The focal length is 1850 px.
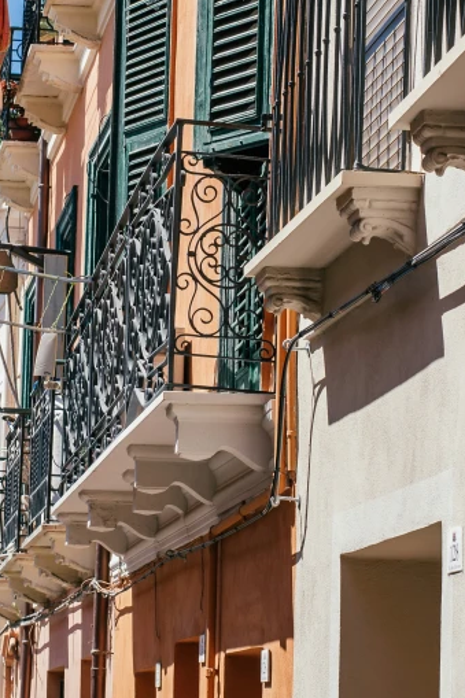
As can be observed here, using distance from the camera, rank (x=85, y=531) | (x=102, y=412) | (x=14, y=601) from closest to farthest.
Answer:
(x=102, y=412)
(x=85, y=531)
(x=14, y=601)

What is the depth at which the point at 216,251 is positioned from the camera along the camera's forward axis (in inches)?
359

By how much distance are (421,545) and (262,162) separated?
118 inches

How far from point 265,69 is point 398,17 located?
7.94ft

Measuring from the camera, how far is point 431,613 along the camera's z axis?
724 cm

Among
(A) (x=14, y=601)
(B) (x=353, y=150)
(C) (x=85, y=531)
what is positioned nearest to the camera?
(B) (x=353, y=150)

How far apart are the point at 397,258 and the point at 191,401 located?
7.63 ft

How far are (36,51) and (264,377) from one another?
8.42 meters

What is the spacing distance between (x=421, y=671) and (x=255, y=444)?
7.11 ft

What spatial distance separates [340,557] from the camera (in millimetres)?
7307

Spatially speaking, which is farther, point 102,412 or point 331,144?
point 102,412

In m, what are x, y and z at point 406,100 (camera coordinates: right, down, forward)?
(0.50, -0.72, 5.32)

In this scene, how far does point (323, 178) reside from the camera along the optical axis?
698 cm

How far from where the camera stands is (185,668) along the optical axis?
38.3 feet

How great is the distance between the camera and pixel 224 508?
1017cm

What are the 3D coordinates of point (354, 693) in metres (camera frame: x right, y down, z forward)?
(0.47, 1.32, 7.12)

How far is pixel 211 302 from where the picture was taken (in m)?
10.3

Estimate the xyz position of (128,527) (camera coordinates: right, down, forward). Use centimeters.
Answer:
(-69, 117, 1217)

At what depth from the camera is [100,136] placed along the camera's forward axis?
14603mm

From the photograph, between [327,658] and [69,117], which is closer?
[327,658]

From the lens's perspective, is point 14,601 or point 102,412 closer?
point 102,412

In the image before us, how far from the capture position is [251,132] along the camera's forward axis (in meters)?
9.03

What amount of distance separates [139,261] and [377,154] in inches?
108
